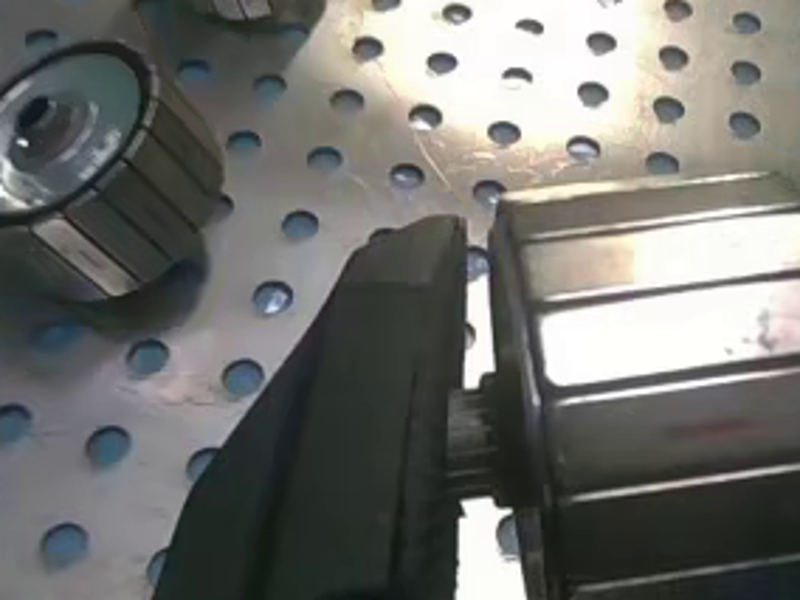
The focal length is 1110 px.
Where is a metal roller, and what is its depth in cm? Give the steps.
Position in the image: (88, 173)
Edge pixels: (13, 254), (176, 91)
Span in pixels = sqrt((176 - 13)^2 + (254 - 91)^2) = 231 px
Physical span ≈ 3.3 cm
Depth = focal length * physical span / span in pixels = 1110 * 3.3 / 231 = 15.9 cm
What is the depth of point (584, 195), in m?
0.094
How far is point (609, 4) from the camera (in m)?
0.238
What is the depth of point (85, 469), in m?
0.160
